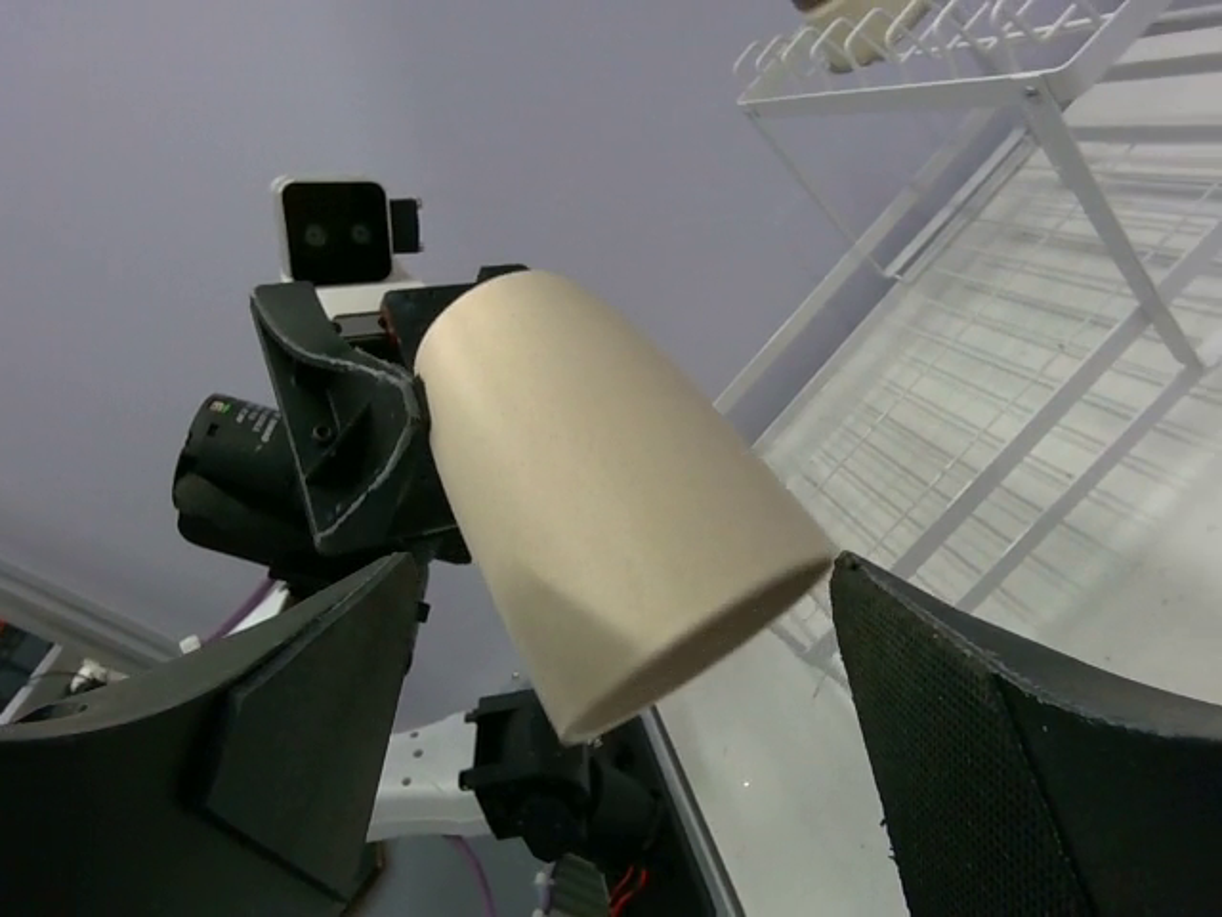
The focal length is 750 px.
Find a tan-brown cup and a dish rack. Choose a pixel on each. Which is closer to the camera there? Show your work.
Tan-brown cup: pixel (634, 539), depth ≈ 14.7 cm
Dish rack: pixel (1066, 247), depth ≈ 56.4 cm
Depths: 14.7 < 56.4
Answer: tan-brown cup
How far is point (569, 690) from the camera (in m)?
0.154
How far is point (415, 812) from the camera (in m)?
0.470
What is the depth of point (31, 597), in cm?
63.5
